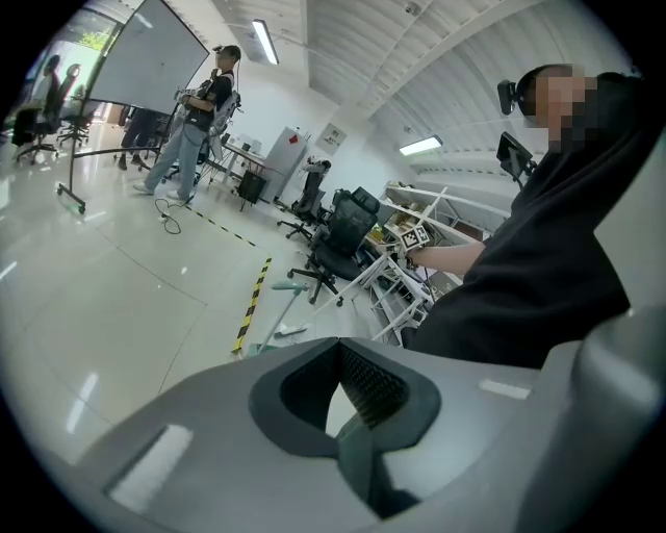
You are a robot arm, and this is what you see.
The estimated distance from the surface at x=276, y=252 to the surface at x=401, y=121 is 3.4 metres.
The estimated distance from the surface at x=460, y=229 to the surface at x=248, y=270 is 4.5 metres.
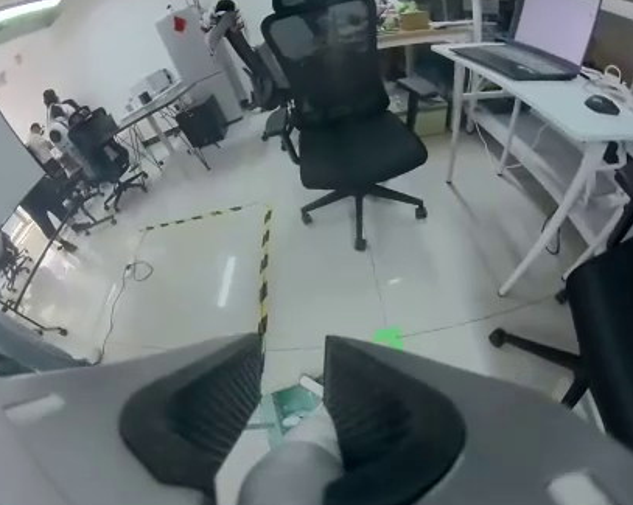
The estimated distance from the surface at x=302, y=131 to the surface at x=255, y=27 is 2.3 metres.
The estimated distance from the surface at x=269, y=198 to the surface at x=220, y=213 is 0.4 metres.
